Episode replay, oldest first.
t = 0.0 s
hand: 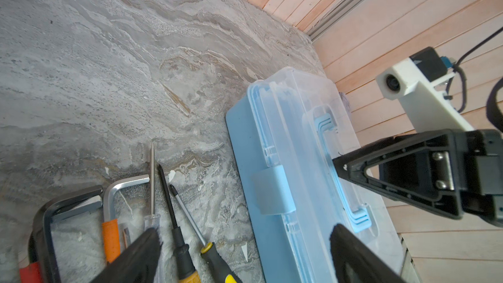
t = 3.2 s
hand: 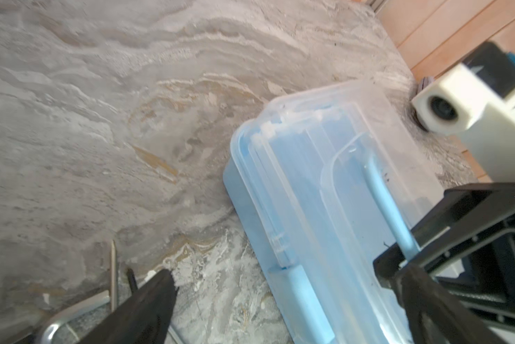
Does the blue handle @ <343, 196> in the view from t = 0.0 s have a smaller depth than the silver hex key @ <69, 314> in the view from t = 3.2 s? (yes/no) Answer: No
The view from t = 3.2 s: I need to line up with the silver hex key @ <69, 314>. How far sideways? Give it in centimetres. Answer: 15.2 centimeters to the left
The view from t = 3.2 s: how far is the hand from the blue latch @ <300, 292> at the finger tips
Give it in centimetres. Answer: 7.2 centimeters
